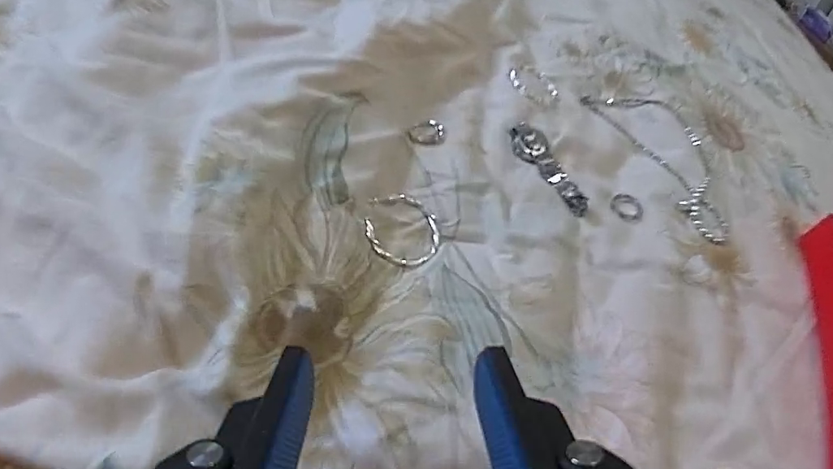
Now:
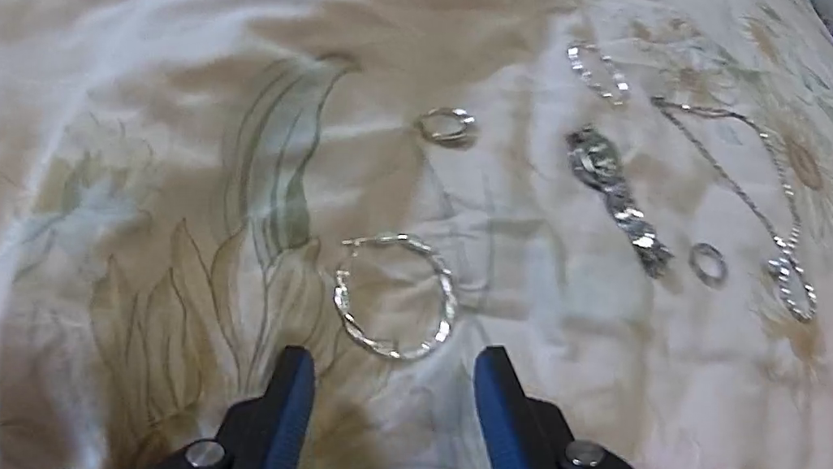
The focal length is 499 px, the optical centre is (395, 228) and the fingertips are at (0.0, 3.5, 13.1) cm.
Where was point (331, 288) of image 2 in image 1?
[363, 225]
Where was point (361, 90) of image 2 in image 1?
[369, 114]
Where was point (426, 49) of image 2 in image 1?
[408, 85]
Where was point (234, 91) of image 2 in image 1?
[295, 118]
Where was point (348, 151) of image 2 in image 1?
[366, 149]
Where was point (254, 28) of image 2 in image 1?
[301, 81]
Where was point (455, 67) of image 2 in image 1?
[428, 95]
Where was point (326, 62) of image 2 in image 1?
[346, 99]
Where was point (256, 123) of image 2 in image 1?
[311, 136]
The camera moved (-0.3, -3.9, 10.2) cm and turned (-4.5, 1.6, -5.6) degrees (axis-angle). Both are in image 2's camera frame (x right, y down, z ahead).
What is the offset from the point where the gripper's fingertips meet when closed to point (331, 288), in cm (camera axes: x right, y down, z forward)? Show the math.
Same point in image 1: (363, 225)
Lens distortion: small
With the camera's turn undone = (363, 225) rotated by (4.5, -1.6, 5.6) degrees = (351, 182)
Disparity in y = 182 - 288 = -106 px
Pixels from centre = 182 - 228 = -46 px
Depth = (focal length * move down - pixels from centre * move ahead) / disparity = (499 * (-3.9) - (-46) * 10.2) / (-106) = (-1946.1 - (-469.2)) / (-106) = -1476.9 / (-106) = 13.9 cm
Right of the camera = (x - centre x) * depth / focal length = (331 - 395) * 13.9 / 499 = -1.8 cm
Down from the camera = (y - centre y) * depth / focal length = (288 - 228) * 13.9 / 499 = 1.7 cm
Offset = (right, down, depth) - fingertips = (-1.8, 1.7, 13.9) - (0.0, 3.5, 13.1) = (-1.8, -1.8, 0.8) cm
Between the fingers? maybe
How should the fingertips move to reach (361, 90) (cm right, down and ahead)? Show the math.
Same point in image 1: (369, 114)
Lens distortion: small
With the camera's turn undone = (369, 114) rotated by (4.5, -1.6, 5.6) degrees = (368, 69)
Disparity in y = 69 - 90 = -21 px
Pixels from centre = 69 - 228 = -159 px
Depth = (focal length * move down - pixels from centre * move ahead) / disparity = (499 * (-3.9) - (-159) * 10.2) / (-21) = (-1946.1 - (-1621.8)) / (-21) = -324.3 / (-21) = 15.4 cm
Right of the camera = (x - centre x) * depth / focal length = (361 - 395) * 15.4 / 499 = -1.0 cm
Down from the camera = (y - centre y) * depth / focal length = (90 - 228) * 15.4 / 499 = -4.3 cm
Offset = (right, down, depth) - fingertips = (-1.0, -4.3, 15.4) - (0.0, 3.5, 13.1) = (-1.0, -7.8, 2.3) cm
Between the fingers? no
